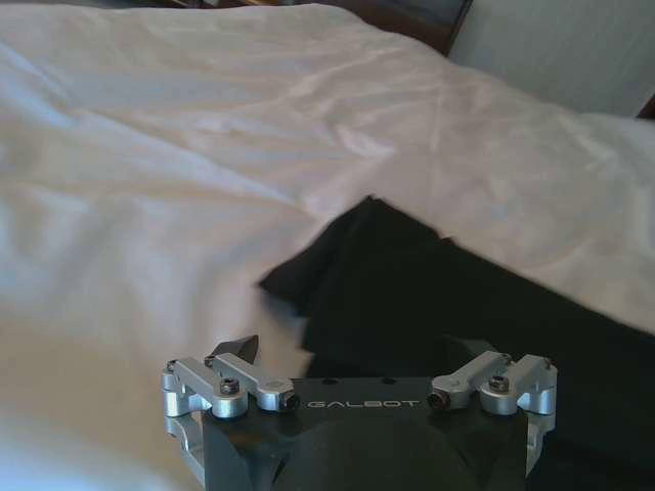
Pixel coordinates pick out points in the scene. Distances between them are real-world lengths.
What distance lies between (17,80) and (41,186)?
12.2 centimetres

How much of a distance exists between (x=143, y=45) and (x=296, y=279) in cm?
37.0

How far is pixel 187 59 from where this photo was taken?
48.3 centimetres

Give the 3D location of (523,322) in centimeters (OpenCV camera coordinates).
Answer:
(13.4, 5.0, 28.1)

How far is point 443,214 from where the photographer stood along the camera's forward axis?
396 millimetres

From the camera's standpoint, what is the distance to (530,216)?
467 mm

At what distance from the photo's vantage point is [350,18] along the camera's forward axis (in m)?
1.379

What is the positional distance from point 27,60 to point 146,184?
15.8 cm

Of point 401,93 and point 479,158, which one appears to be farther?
point 401,93

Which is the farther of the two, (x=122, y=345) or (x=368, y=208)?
(x=368, y=208)

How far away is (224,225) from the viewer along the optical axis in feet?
0.910

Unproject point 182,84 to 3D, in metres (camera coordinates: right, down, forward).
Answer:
(-0.153, -0.172, 0.416)

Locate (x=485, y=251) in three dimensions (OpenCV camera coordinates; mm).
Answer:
(143, 0, 373)

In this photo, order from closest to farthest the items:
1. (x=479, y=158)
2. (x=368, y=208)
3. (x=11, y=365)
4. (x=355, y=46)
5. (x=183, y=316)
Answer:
(x=11, y=365), (x=183, y=316), (x=368, y=208), (x=479, y=158), (x=355, y=46)

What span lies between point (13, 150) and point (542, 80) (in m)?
3.641

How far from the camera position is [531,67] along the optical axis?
3095mm

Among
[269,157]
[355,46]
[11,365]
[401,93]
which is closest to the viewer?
[11,365]

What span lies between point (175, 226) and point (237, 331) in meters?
0.087

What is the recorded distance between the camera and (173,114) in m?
0.367

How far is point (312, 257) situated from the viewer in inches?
9.90

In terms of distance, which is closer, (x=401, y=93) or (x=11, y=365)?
(x=11, y=365)

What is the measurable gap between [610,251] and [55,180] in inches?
21.69

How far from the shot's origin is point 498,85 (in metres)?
1.256
